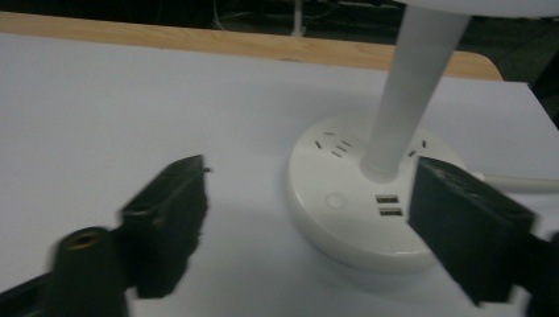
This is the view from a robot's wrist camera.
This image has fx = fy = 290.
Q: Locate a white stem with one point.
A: 405,85
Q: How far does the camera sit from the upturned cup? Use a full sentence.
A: I don't see an upturned cup.
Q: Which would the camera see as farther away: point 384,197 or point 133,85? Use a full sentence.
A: Of the two, point 384,197 and point 133,85, the farther is point 133,85.
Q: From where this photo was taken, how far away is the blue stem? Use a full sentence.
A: I don't see a blue stem.
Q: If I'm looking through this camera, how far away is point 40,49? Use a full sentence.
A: Point 40,49 has a depth from the camera of 34.2 cm.
